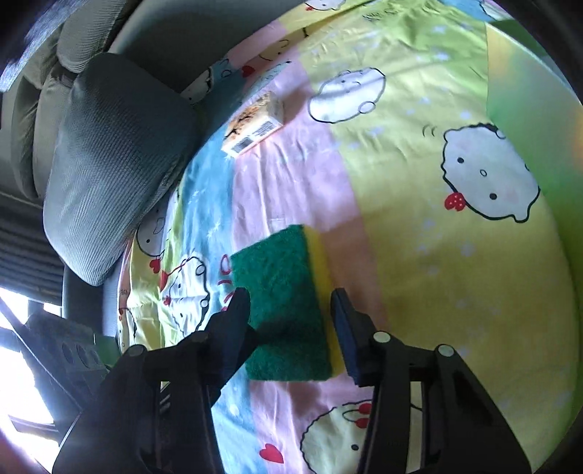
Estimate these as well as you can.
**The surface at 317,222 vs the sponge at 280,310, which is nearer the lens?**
The sponge at 280,310 is nearer.

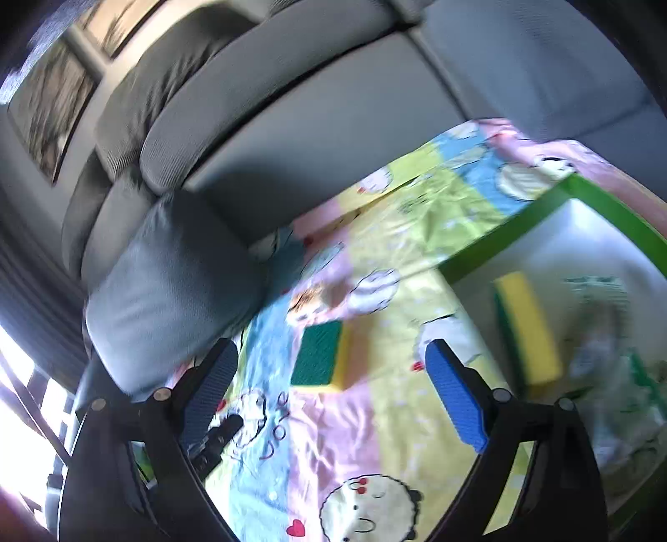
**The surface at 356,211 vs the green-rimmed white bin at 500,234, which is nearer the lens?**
The green-rimmed white bin at 500,234 is nearer.

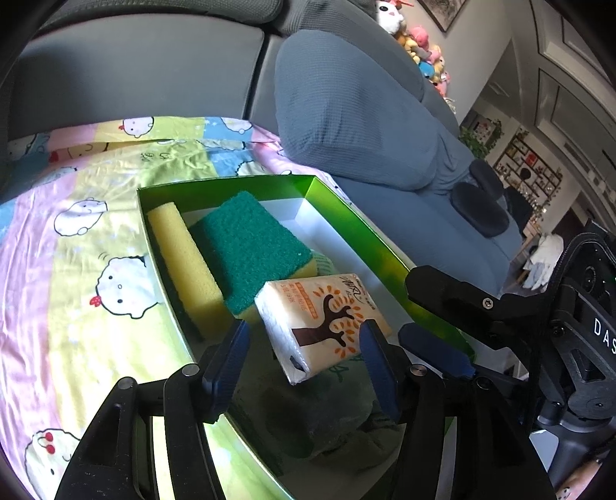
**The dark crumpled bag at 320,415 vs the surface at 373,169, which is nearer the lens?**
The dark crumpled bag at 320,415 is nearer.

